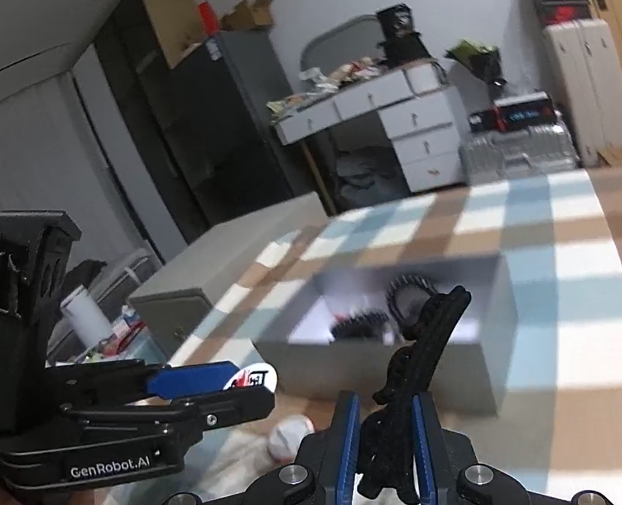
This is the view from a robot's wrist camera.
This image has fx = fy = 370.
Q1. Which of the surface at (203, 468) and the surface at (229, 183) is at the greater distance from the camera? Reply in plain English.
A1. The surface at (229, 183), it's more distant.

Q2. Check whether the distance from the camera to the surface at (206, 205) exceeds 2 m. Answer yes or no.
A2. Yes.

Q3. distance from the surface at (206, 205) to the surface at (373, 186), in m? Reply in plain English.
A3. Around 1.32 m.

Q4. What's the length of the vector from the surface at (128, 186) to the surface at (203, 468), in m? Reply in plain English.
A4. That's roughly 3.36 m.

